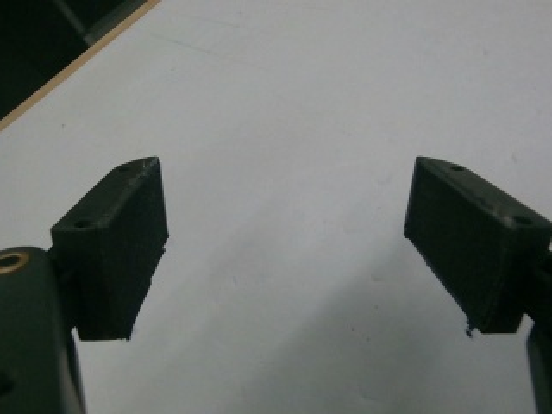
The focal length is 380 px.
Q: Can you tell me which is farther away, the surface at (x=87, y=71) or the surface at (x=133, y=397)? Tell me briefly.
A: My answer is the surface at (x=87, y=71).
Q: What depth does the camera see the surface at (x=335, y=71) at? Tell me briefly.
A: Depth: 19.6 centimeters.
Q: How big is the depth gap between the surface at (x=385, y=71) and the surface at (x=259, y=237)? Tell me briefly.
A: It's 2.9 centimeters farther away.
Q: Checking: how far is the surface at (x=92, y=83) from my camera right now? Tell me briefly.
A: The camera is 31.3 centimeters from the surface at (x=92, y=83).
Q: dist the surface at (x=92, y=83) to the surface at (x=87, y=71)? Tell me briefly.
A: Roughly 3.4 centimeters.
Q: How far is the surface at (x=204, y=207) from where the picture was taken? Tell me briefly.
A: The depth is 17.3 centimeters.
